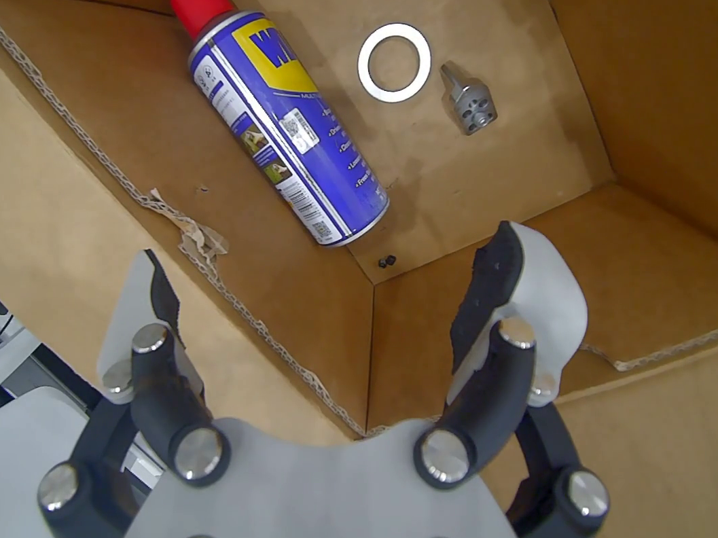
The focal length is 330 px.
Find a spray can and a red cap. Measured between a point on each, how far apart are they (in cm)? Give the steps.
Spray can: pixel (245, 68), depth ~ 19.4 cm
Red cap: pixel (197, 1), depth ~ 19.6 cm
Gap in the image plane ~ 5.5 cm
Depth gap = 19.6 - 19.4 = 0.2 cm
Distance = sqrt(gap in the image plane**2 + depth gap**2) = sqrt(5.5**2 + 0.2**2) = 5.5 cm
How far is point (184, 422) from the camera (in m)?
0.06
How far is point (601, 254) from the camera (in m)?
0.20
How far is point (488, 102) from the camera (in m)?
0.23
